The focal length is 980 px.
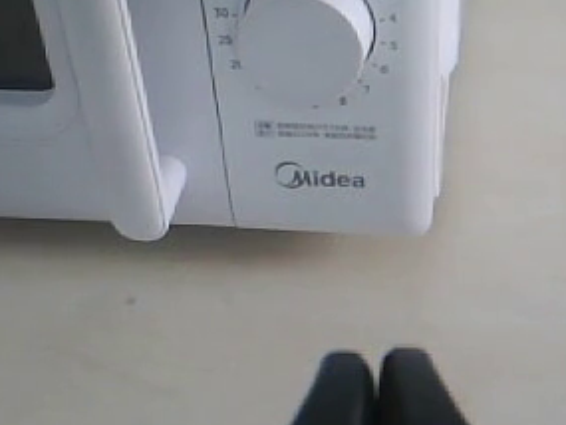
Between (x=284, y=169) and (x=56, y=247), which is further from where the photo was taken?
(x=56, y=247)

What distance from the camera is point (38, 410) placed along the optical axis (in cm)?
36.5

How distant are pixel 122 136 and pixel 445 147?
186 mm

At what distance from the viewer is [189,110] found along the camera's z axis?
0.37 m

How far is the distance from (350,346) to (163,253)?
0.327 ft

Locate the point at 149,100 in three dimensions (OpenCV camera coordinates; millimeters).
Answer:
(-49, -42, 371)

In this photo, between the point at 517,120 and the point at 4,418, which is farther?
the point at 517,120

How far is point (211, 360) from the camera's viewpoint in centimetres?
37.6

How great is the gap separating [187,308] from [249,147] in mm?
72

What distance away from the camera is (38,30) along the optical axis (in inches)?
14.31

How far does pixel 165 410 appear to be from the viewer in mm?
359

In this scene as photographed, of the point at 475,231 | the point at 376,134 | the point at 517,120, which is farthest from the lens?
the point at 517,120

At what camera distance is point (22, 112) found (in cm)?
37.5

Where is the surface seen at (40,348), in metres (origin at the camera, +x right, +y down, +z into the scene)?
(-0.091, 0.051, 0.390)

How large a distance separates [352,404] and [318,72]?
24.2cm

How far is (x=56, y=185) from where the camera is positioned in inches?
15.55

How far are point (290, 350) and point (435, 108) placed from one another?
0.11 m

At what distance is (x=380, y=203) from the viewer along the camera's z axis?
37.9 centimetres

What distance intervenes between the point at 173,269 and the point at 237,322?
4.5 centimetres

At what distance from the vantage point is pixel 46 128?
376 millimetres

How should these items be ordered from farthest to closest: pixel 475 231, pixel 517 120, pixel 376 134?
pixel 517 120 > pixel 475 231 > pixel 376 134

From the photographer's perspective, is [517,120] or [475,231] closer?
[475,231]

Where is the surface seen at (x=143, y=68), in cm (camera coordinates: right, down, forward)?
(-5.1, -5.3, 36.3)
